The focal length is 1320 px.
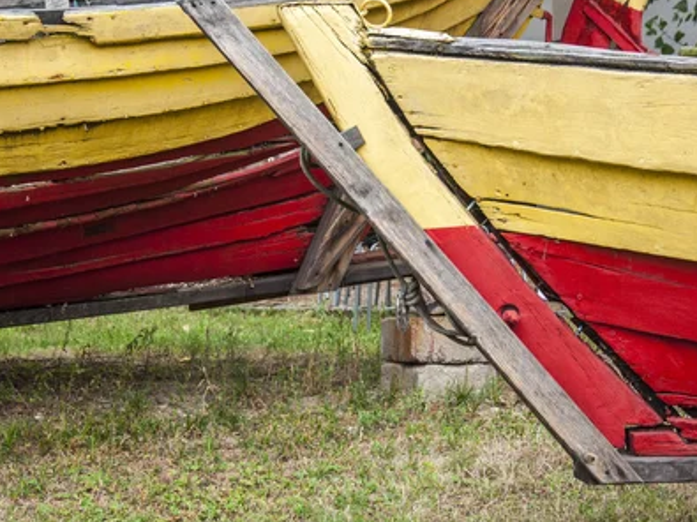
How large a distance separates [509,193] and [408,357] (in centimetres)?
240

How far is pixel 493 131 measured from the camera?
2.74 metres

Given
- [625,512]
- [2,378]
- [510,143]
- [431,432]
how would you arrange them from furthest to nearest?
[2,378], [431,432], [625,512], [510,143]

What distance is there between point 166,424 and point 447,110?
93.1 inches

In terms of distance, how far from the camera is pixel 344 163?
2.78 metres

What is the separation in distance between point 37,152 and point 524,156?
238 centimetres

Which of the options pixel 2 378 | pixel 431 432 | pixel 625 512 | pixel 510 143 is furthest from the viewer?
pixel 2 378

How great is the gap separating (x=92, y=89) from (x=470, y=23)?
159 centimetres

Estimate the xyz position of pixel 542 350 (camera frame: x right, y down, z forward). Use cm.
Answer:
(42, 19, 282)

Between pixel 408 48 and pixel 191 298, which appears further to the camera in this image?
pixel 191 298

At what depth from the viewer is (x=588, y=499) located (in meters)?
3.77

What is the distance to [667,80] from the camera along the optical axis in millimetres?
2586

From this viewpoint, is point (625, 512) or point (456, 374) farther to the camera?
point (456, 374)

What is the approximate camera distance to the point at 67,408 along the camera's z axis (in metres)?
5.08

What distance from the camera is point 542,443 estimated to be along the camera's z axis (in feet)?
14.2

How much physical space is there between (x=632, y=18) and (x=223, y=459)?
8.18ft

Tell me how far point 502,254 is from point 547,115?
319mm

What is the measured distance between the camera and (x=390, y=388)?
17.0ft

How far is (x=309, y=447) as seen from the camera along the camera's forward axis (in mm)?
4498

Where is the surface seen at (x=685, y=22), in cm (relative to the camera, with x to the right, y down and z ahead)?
(225, -159, 877)

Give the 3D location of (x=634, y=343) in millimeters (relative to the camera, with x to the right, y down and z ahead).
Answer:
(617, 177, 2846)

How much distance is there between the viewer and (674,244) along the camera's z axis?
2.71m

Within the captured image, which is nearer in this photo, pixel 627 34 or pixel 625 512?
pixel 625 512
